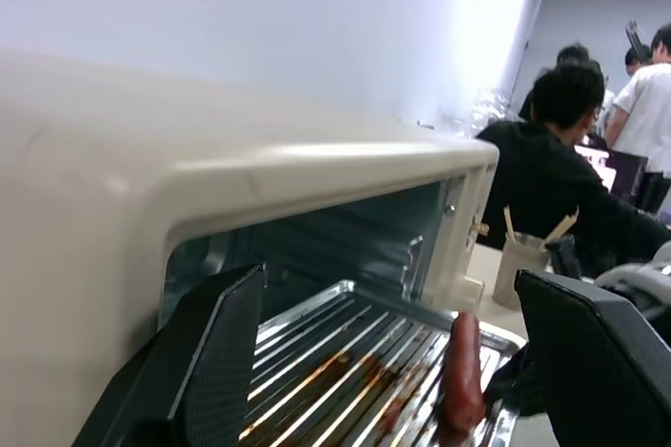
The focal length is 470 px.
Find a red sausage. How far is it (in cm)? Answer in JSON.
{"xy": [462, 400], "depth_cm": 26.4}
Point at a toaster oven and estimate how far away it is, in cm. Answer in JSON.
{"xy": [135, 188], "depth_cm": 8.2}
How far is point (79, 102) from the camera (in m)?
0.124
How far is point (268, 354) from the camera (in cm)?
28.2
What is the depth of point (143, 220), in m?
0.082
